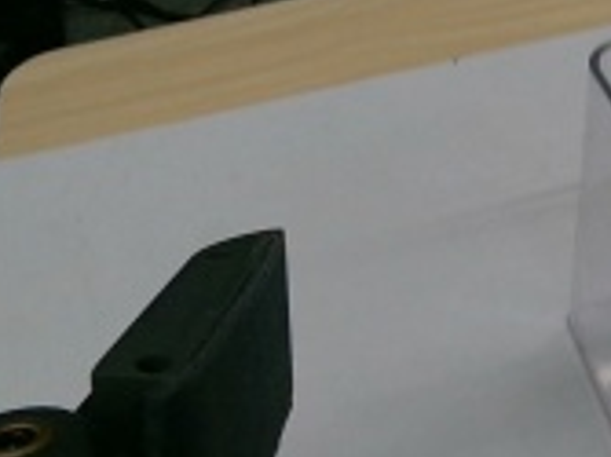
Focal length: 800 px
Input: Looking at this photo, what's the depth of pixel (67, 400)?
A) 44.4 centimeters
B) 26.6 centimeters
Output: B)
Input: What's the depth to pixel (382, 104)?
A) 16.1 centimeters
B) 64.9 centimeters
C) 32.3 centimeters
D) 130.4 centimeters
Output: C)
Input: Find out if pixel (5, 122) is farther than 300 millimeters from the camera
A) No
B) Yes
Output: B)
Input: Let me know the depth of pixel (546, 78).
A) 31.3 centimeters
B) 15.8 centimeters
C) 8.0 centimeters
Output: A)
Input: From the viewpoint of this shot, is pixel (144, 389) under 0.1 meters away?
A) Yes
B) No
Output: A)
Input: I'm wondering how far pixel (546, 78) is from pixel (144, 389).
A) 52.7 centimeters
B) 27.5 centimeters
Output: B)
